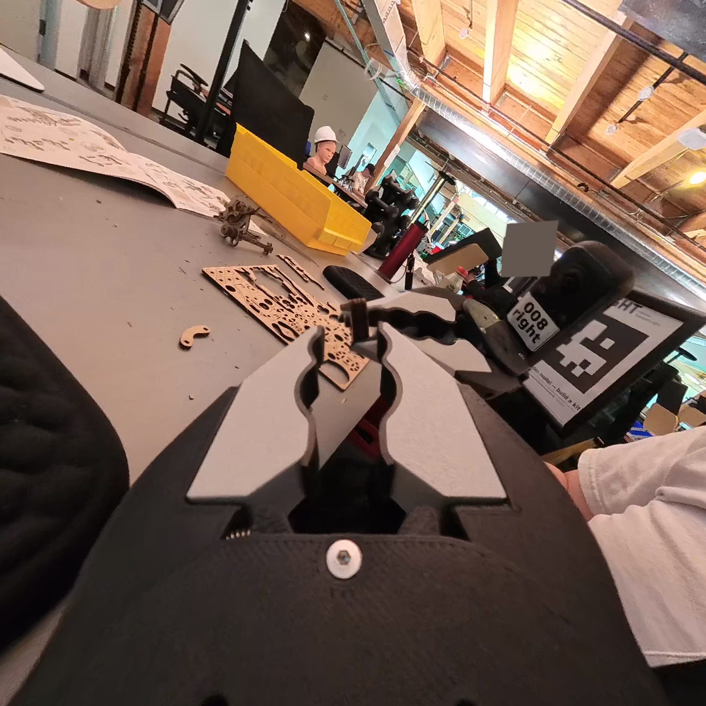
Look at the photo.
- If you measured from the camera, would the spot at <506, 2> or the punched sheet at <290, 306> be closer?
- the punched sheet at <290, 306>
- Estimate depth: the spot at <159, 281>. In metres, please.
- 0.238 metres
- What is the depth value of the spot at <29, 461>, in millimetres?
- 97 millimetres
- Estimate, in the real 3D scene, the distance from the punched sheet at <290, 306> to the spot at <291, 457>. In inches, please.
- 11.4 inches
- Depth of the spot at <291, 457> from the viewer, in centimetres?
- 7.2 centimetres
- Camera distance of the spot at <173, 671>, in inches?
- 1.6 inches
